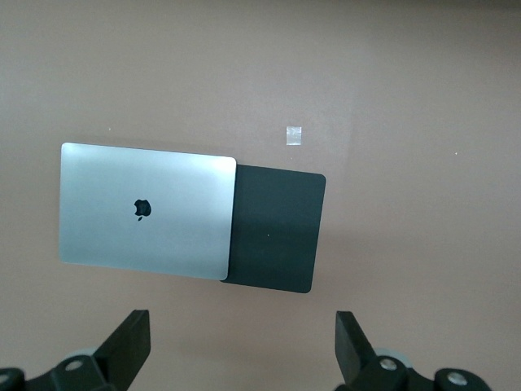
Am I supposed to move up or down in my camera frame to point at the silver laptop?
Up

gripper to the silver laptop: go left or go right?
Left

